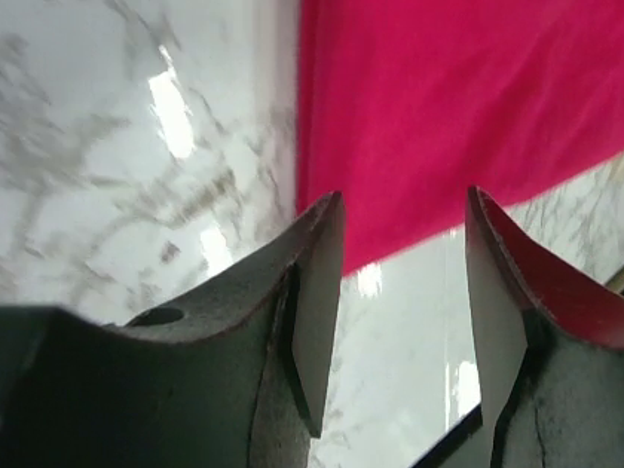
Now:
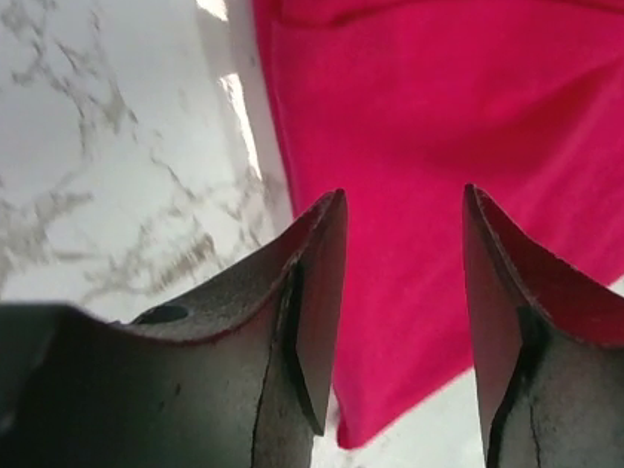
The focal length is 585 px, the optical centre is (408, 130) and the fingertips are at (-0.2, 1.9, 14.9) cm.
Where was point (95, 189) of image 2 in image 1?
[135, 114]
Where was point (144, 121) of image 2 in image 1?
[187, 48]
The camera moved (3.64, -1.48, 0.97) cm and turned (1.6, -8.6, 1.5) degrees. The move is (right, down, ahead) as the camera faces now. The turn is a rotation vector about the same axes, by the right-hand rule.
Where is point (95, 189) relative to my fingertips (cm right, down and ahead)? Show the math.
In image 1: (135, 114)
Lens distortion: small
With the camera's turn undone = (135, 114) rotated by (-1.6, 8.6, -1.5) degrees = (236, 136)
Disparity in x = 236 - 95 = 141 px
Pixels from centre = 236 - 408 = -172 px
Depth = (focal length × move right - pixels from centre × move ahead) / disparity = (585 × 3.64 - (-172) × 0.97) / 141 = (2129.4 - (-166.84)) / 141 = 2296.24 / 141 = 16.3 cm
Right of the camera = (x - centre x) × depth / focal length = (95 - 408) × 16.3 / 585 = -8.7 cm
Down from the camera = (y - centre y) × depth / focal length = (189 - 130) × 16.3 / 585 = 1.6 cm
From the fingertips = (right, down, depth) - fingertips = (-8.7, 1.6, 16.3) - (-0.2, 1.9, 14.9) = (-8.5, -0.3, 1.4) cm
Would the fingertips close on that exact spot? no
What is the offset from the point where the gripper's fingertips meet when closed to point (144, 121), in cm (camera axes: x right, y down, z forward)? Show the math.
In image 1: (187, 48)
Lens distortion: small
With the camera's turn undone = (187, 48) rotated by (-1.6, 8.6, -1.5) degrees = (281, 72)
Disparity in x = 281 - 144 = 137 px
Pixels from centre = 281 - 408 = -127 px
Depth = (focal length × move right - pixels from centre × move ahead) / disparity = (585 × 3.64 - (-127) × 0.97) / 137 = (2129.4 - (-123.19)) / 137 = 2252.59 / 137 = 16.4 cm
Right of the camera = (x - centre x) × depth / focal length = (144 - 408) × 16.4 / 585 = -7.4 cm
Down from the camera = (y - centre y) × depth / focal length = (121 - 130) × 16.4 / 585 = -0.3 cm
From the fingertips = (right, down, depth) - fingertips = (-7.4, -0.3, 16.4) - (-0.2, 1.9, 14.9) = (-7.2, -2.2, 1.5) cm
Would the fingertips close on that exact spot? no
